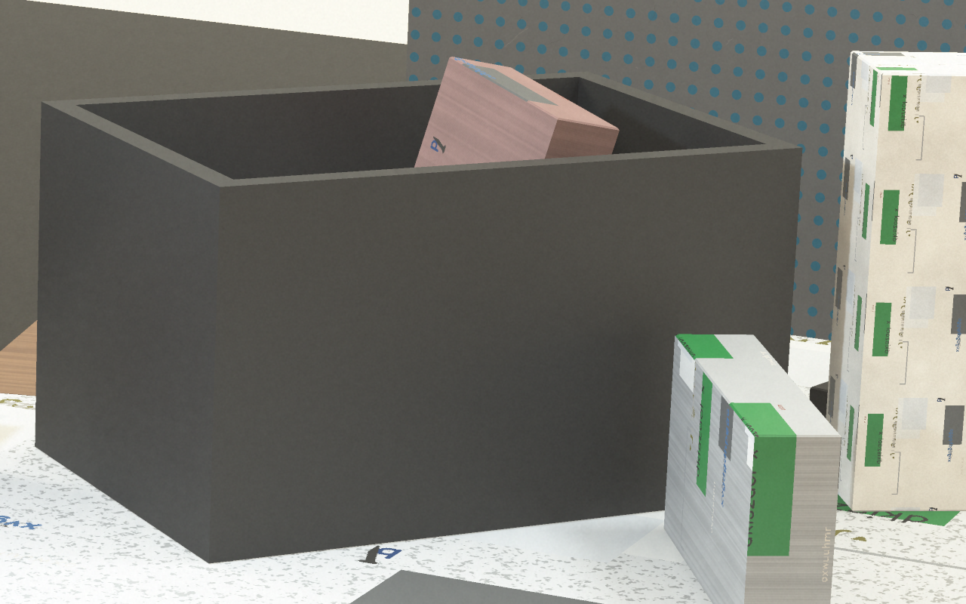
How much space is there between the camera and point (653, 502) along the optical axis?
1861mm

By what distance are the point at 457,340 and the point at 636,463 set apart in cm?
11.9

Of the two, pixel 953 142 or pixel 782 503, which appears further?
pixel 953 142

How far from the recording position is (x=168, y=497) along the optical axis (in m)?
1.79

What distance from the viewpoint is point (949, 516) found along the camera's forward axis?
73.88 inches

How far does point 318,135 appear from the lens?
6.378 feet

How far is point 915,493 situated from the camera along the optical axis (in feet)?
6.17

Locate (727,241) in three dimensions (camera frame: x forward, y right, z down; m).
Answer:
(1.847, 0.114, -0.028)

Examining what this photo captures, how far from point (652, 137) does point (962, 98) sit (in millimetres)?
180

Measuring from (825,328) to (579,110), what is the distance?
67.5 centimetres

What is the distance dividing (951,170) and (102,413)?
41.0 cm

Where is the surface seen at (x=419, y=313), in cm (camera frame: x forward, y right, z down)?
(177.5, -2.9, 0.5)

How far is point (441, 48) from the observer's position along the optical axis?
8.448ft

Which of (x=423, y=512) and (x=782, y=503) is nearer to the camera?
(x=782, y=503)

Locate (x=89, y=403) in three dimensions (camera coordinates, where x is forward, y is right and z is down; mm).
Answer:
(1858, -184, 48)

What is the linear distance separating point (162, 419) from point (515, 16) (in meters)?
0.82

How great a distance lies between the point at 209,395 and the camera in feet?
5.70

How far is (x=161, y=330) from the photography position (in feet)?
5.83

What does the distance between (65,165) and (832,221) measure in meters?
0.76

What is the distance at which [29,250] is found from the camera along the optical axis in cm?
530.3
